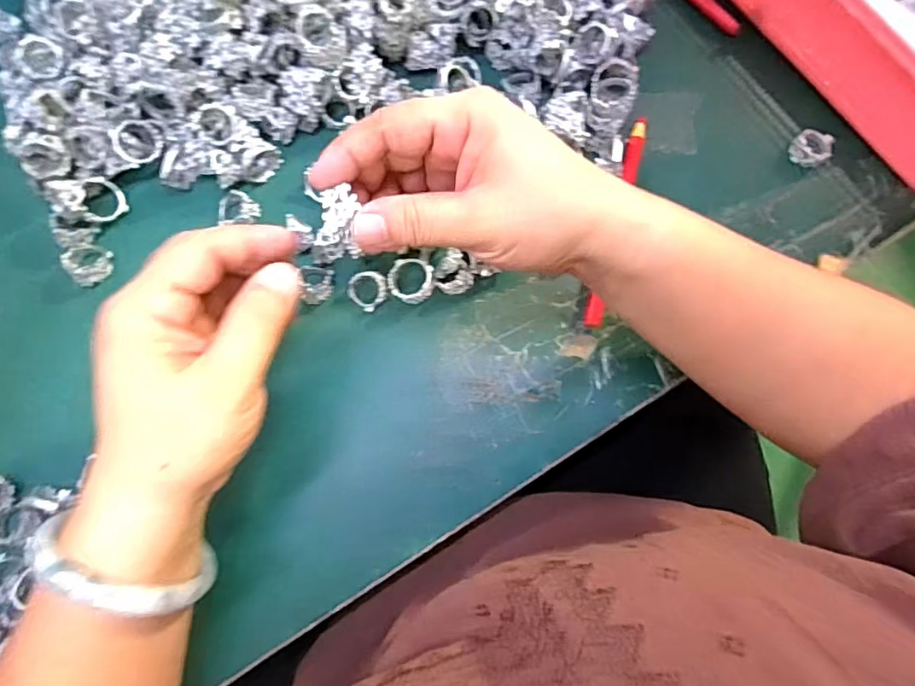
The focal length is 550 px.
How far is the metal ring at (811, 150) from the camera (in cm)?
35.2
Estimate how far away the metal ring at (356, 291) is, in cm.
32.1
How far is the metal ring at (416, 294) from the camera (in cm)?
32.2
